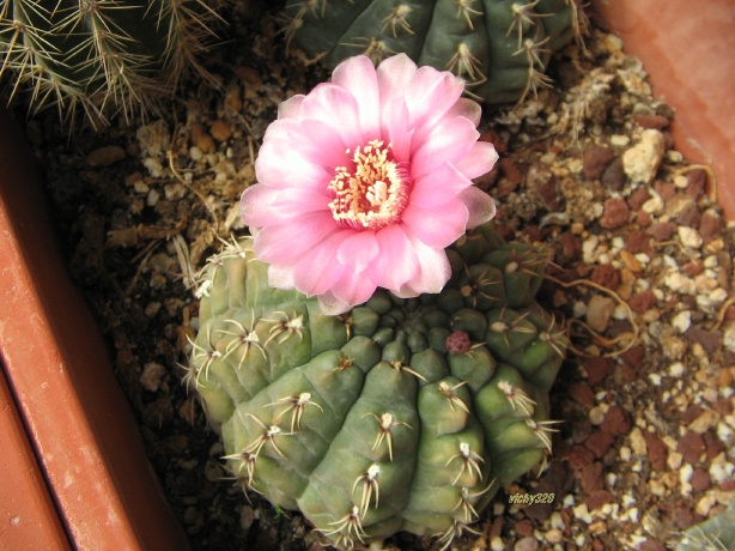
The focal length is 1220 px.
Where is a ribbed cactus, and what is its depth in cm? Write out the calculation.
Pixel: (380, 389)
Opposite edges: (204, 400), (552, 382)
Span in pixels = √((552 - 204)² + (400 - 382)²) = 348 px
True span ≈ 7.8 cm
Distance from the camera = focal length · true span / span in pixels = 1220 · 7.8 / 348 = 27.3 cm
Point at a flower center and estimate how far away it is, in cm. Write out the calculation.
Pixel: (370, 189)
Opposite edges: (351, 226), (389, 146)
Span in pixels = √((389 - 351)² + (226 - 146)²) = 89 px
True span ≈ 1.9 cm
Distance from the camera = focal length · true span / span in pixels = 1220 · 1.9 / 89 = 26.0 cm
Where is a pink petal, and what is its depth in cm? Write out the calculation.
Pixel: (293, 237)
Opposite edges: (255, 252), (333, 222)
Span in pixels = √((333 - 255)² + (252 - 222)²) = 84 px
True span ≈ 1.8 cm
Distance from the camera = focal length · true span / span in pixels = 1220 · 1.8 / 84 = 26.1 cm
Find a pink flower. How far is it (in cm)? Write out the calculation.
Pixel: (368, 183)
Opposite edges: (277, 286), (459, 80)
Span in pixels = √((459 - 277)² + (286 - 80)²) = 275 px
True span ≈ 5.8 cm
Distance from the camera = focal length · true span / span in pixels = 1220 · 5.8 / 275 = 25.7 cm
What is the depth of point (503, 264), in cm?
29.0
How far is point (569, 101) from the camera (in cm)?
35.6
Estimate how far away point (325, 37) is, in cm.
33.0
